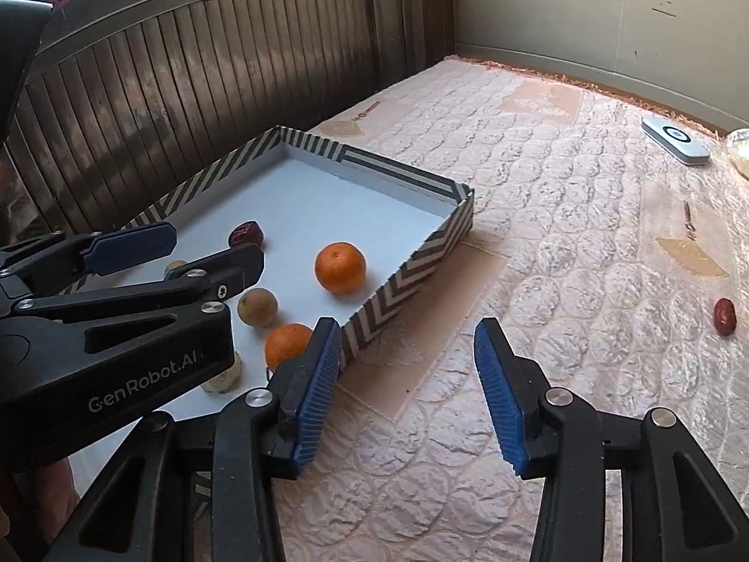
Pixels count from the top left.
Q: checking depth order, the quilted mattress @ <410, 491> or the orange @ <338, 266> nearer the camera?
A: quilted mattress
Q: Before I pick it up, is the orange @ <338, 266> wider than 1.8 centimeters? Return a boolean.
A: true
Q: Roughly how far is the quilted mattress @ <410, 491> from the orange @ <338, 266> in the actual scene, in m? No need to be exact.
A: 0.13
